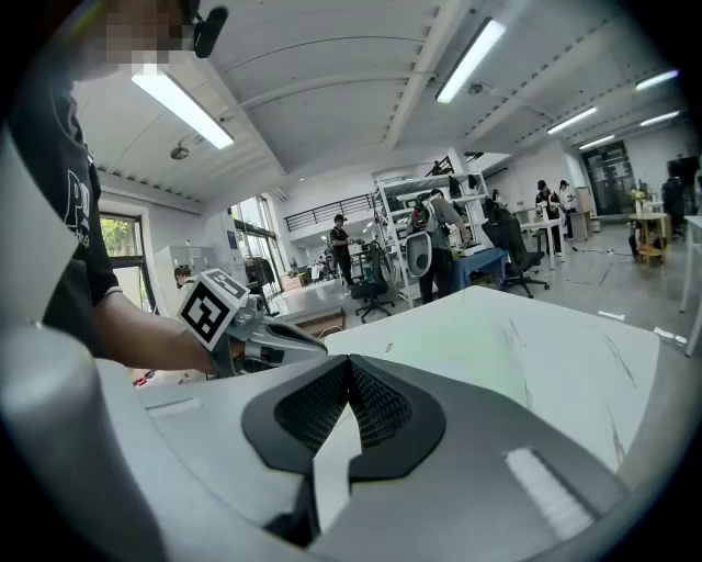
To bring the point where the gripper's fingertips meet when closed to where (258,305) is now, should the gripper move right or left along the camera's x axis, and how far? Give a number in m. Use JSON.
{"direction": "left", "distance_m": 0.125}

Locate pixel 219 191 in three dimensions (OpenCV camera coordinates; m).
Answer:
(-2.477, -1.568, 2.446)

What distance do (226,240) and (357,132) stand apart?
11.625 ft

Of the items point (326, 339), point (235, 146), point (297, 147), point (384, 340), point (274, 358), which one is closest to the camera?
point (274, 358)

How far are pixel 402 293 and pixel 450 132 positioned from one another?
11.077 feet

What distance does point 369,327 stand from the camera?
0.614 metres

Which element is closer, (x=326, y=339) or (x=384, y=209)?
(x=326, y=339)

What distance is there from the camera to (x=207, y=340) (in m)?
0.143

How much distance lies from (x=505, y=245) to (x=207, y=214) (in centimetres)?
489.5

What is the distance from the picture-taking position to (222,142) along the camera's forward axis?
1140mm

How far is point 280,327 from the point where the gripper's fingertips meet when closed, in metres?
0.160

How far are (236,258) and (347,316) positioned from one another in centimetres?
303.2

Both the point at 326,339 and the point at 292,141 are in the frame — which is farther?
the point at 292,141

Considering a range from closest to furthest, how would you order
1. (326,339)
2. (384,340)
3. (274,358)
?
(274,358) → (384,340) → (326,339)

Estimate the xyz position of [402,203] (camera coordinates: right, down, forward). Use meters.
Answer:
(0.776, -1.090, 2.369)

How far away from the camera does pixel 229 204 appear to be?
2.599 metres

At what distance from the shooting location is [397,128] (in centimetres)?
201.1

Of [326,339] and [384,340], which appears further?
[326,339]

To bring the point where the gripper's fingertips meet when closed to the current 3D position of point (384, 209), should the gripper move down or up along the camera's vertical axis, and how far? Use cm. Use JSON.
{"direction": "up", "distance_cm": 105.9}

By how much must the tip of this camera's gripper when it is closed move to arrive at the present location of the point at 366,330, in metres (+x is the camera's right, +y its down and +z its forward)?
(0.065, 0.156, 0.487)

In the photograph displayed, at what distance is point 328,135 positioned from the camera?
2088 millimetres

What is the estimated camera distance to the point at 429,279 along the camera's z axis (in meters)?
1.807

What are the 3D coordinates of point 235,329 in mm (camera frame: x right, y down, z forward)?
(-135, 64, 165)

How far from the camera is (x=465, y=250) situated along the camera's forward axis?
1.721 meters

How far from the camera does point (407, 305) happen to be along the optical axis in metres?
2.515

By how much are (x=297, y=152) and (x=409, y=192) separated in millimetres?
2005

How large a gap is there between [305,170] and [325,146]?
529 mm
